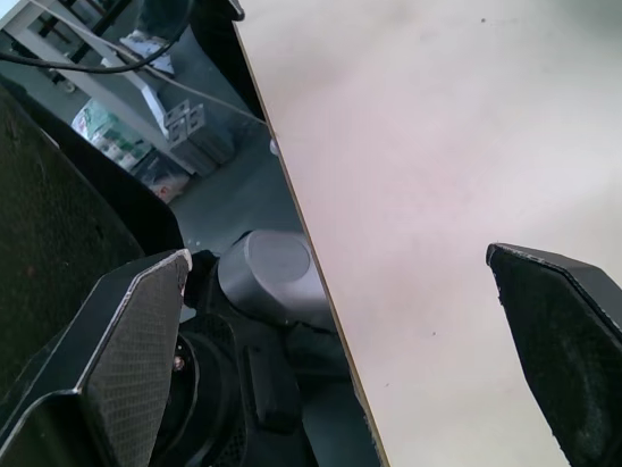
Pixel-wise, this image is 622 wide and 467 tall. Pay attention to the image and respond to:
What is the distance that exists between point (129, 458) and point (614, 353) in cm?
7.4

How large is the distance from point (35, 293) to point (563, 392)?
0.17 meters

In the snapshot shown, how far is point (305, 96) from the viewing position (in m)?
0.31

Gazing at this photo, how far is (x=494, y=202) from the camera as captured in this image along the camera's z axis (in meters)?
0.20

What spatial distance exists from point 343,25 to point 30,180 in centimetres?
23.9

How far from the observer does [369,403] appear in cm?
18.8

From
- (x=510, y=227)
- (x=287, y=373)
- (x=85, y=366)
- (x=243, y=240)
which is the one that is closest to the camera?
(x=85, y=366)

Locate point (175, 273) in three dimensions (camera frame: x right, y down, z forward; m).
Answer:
(-0.029, 0.008, 0.096)

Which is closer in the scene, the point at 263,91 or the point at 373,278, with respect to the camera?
the point at 373,278

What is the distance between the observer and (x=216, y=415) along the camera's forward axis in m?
0.27

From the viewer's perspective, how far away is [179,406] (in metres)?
0.26

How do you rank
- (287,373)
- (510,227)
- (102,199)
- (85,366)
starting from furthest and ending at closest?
(287,373)
(102,199)
(510,227)
(85,366)

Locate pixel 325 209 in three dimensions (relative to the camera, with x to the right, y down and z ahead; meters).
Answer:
(0.008, -0.013, 0.252)

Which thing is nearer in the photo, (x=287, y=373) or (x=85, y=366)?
(x=85, y=366)

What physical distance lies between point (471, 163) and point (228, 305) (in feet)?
0.82

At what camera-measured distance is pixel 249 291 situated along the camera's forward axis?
384mm

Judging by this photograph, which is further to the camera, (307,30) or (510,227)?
(307,30)

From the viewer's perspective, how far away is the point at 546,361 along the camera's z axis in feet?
0.27

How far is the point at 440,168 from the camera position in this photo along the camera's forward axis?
0.22 meters

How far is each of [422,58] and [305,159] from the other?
9.2 cm

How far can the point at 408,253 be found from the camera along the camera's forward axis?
0.692ft

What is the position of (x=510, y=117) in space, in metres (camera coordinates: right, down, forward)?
(0.096, -0.056, 0.215)

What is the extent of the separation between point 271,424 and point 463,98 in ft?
0.73
